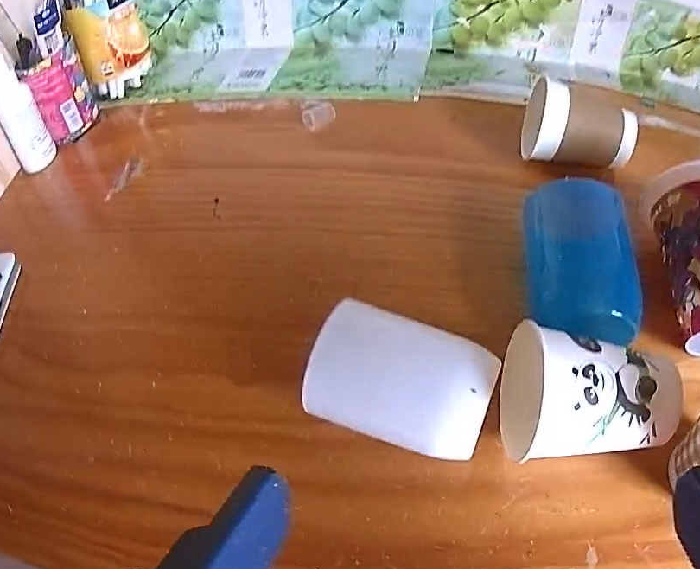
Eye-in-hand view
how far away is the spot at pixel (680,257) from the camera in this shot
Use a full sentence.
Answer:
The spot at pixel (680,257) is at a depth of 29.2 centimeters.
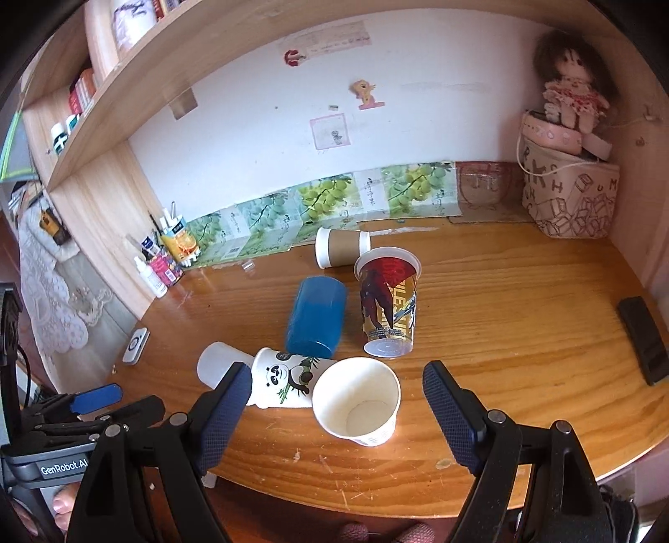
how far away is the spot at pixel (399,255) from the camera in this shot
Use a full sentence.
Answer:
The spot at pixel (399,255) is at a depth of 29.1 centimeters.
